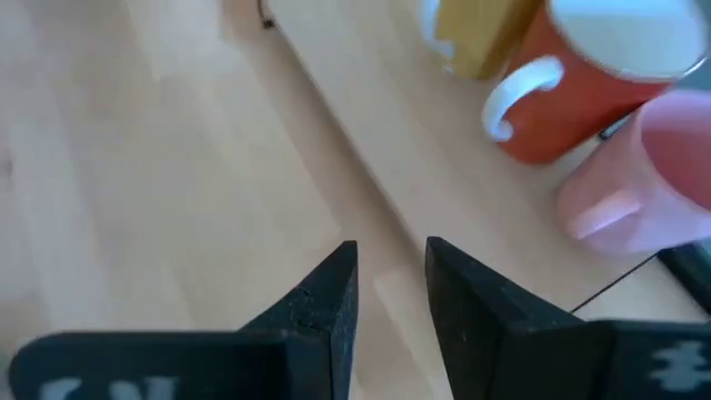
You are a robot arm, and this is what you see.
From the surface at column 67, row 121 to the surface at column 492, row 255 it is 16.1 in.
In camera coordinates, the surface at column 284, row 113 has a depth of 14.3 in.
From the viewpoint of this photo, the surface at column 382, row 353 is 11.1 in away.
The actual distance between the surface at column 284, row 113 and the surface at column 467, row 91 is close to 7.0 in.
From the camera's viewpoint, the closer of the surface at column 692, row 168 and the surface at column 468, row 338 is the surface at column 468, row 338.
